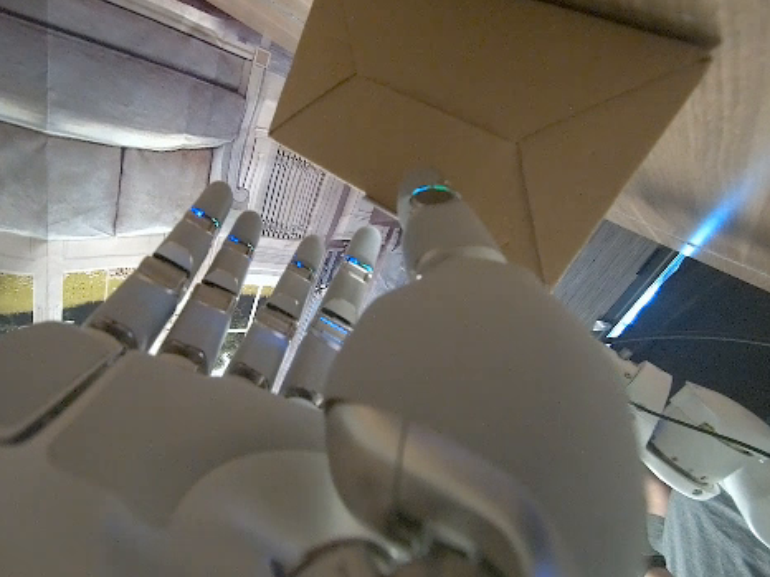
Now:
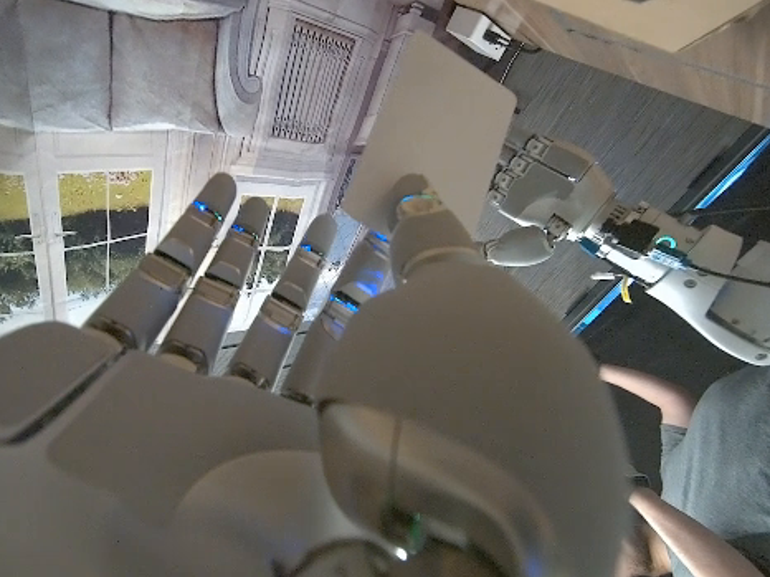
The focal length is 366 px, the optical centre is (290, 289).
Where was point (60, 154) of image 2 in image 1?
[68, 257]
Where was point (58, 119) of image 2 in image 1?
[69, 229]
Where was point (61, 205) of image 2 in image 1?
[64, 299]
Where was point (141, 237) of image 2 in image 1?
hidden
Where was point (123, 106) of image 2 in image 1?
[127, 216]
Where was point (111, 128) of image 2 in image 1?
[115, 234]
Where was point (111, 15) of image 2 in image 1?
[123, 150]
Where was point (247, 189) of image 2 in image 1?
hidden
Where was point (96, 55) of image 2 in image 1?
[107, 179]
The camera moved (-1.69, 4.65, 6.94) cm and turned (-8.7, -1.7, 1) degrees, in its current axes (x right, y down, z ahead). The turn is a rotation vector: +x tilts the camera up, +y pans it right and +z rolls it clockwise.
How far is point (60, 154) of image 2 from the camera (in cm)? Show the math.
Match in image 1: (68, 257)
Lens distortion: small, but non-square pixels can throw off triangulation
Depth ≈ 53.6 cm
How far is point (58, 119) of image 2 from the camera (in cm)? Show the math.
Match in image 1: (69, 229)
Lens distortion: small, but non-square pixels can throw off triangulation
Depth ≈ 50.9 cm
